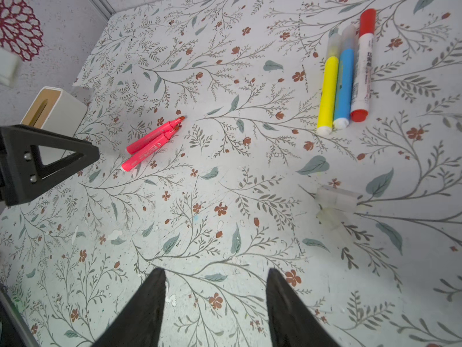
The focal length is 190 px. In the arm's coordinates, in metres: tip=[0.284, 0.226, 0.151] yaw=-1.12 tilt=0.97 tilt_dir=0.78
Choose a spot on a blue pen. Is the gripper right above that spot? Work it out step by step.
Blue pen: at (341, 116)
Where the gripper would land: (268, 270)
Gap right in the image ≈ 0.101 m
Gap up in the image ≈ 0.143 m
Image right, in the arm's axes = (cos(yaw), sin(yaw)) = (cos(-1.12), sin(-1.12)) = (0.436, -0.900)
Image up, in the arm's axes = (-sin(yaw), cos(yaw)) = (0.900, 0.436)
Move = gap right × image right + gap up × image up = 0.101 × (0.436, -0.900) + 0.143 × (0.900, 0.436) = (0.173, -0.029) m
Goal = tip + move = (0.284, 0.226) + (0.173, -0.029) = (0.457, 0.197) m
Distance to move = √(0.173² + (-0.029)²) = 0.175 m
Lined up (within 0.02 m)? 0.175 ≥ 0.02, so no
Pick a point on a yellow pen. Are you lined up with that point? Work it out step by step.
Yellow pen: at (333, 46)
Where the gripper would land: (268, 270)
Gap right in the image ≈ 0.117 m
Gap up in the image ≈ 0.244 m
Image right, in the arm's axes = (cos(yaw), sin(yaw)) = (cos(-1.12), sin(-1.12)) = (0.436, -0.900)
Image up, in the arm's axes = (-sin(yaw), cos(yaw)) = (0.900, 0.436)
Move = gap right × image right + gap up × image up = 0.117 × (0.436, -0.900) + 0.244 × (0.900, 0.436) = (0.271, 0.001) m
Goal = tip + move = (0.284, 0.226) + (0.271, 0.001) = (0.555, 0.227) m
Distance to move = √(0.271² + 0.001²) = 0.271 m
Lined up (within 0.02 m)? 0.271 ≥ 0.02, so no
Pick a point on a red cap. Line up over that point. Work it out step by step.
Red cap: at (368, 16)
Where the gripper would land: (268, 270)
Gap right in the image ≈ 0.160 m
Gap up in the image ≈ 0.264 m
Image right, in the arm's axes = (cos(yaw), sin(yaw)) = (cos(-1.12), sin(-1.12)) = (0.436, -0.900)
Image up, in the arm's axes = (-sin(yaw), cos(yaw)) = (0.900, 0.436)
Move = gap right × image right + gap up × image up = 0.160 × (0.436, -0.900) + 0.264 × (0.900, 0.436) = (0.307, -0.029) m
Goal = tip + move = (0.284, 0.226) + (0.307, -0.029) = (0.591, 0.197) m
Distance to move = √(0.307² + (-0.029)²) = 0.308 m
Lined up already (within 0.02 m)? 0.308 ≥ 0.02, so no
